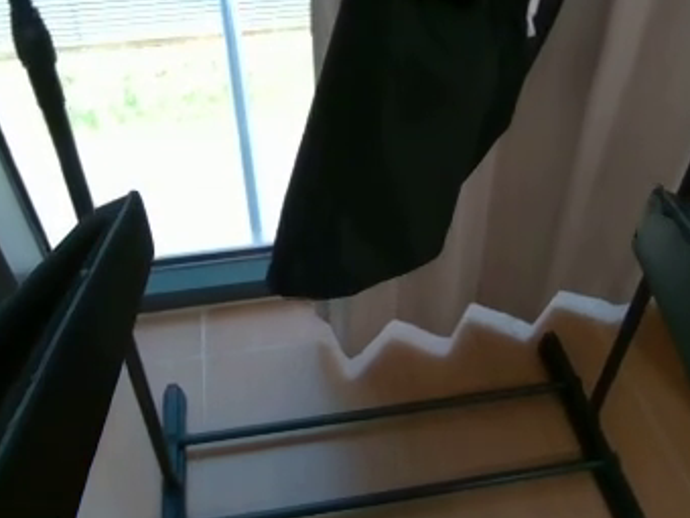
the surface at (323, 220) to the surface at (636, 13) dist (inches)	26.2
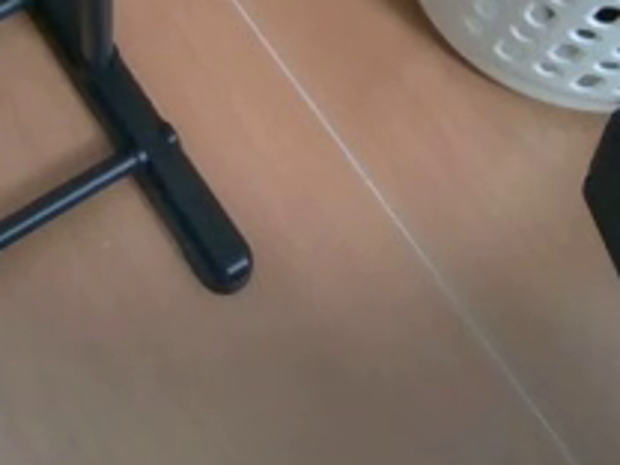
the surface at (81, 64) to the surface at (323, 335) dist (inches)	11.3
